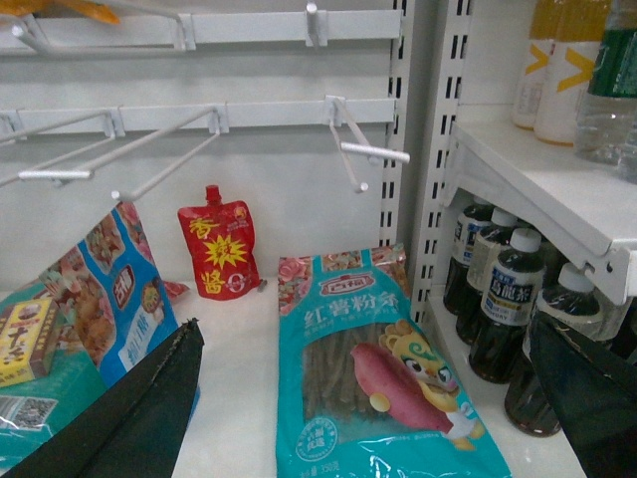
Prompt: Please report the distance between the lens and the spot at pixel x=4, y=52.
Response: 44.4 centimetres

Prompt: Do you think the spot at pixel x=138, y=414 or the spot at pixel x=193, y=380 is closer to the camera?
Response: the spot at pixel x=138, y=414

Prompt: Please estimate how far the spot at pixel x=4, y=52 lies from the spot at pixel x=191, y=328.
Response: 53.7 centimetres

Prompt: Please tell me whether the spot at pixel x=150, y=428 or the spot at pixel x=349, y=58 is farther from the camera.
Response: the spot at pixel x=349, y=58

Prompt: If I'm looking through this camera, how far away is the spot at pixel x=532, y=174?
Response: 36.0 centimetres

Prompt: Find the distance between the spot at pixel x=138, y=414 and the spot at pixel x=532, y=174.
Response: 37.8 centimetres

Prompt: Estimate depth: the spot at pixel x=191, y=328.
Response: 9.5 centimetres

